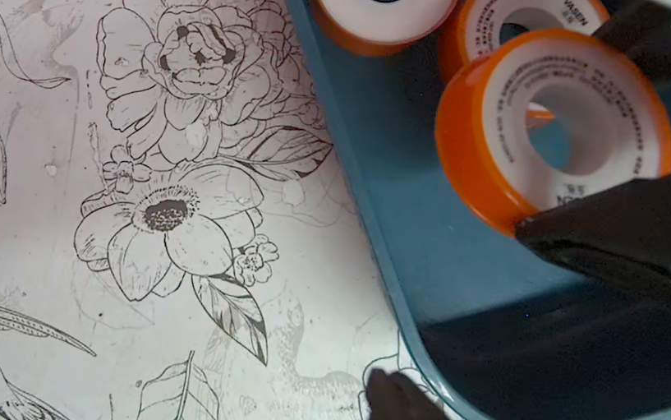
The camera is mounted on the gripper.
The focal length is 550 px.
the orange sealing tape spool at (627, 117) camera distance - 21.3 cm
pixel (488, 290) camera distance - 31.3 cm
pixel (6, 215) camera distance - 27.0 cm
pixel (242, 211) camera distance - 29.3 cm
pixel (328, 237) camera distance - 30.0 cm
